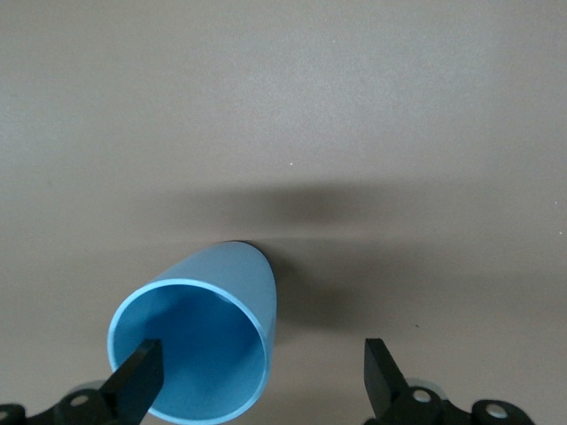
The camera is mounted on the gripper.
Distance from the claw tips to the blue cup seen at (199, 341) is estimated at 0.09 m.
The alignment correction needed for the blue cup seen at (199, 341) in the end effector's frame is 0.05 m left and 0.03 m down.
